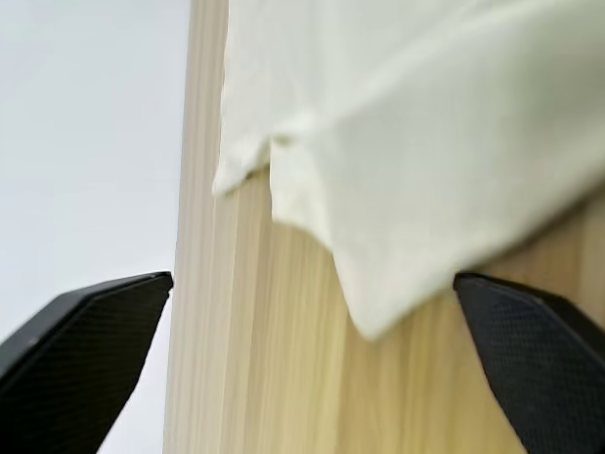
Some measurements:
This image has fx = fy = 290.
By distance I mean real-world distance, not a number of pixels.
What distance separates point (594,234) from point (34,219)? -> around 77.4 cm
Along the viewing direction, how far away is point (90,334)? -> around 5.9 cm
So how far away from us is point (466,270) in this picture? -> around 11.3 cm
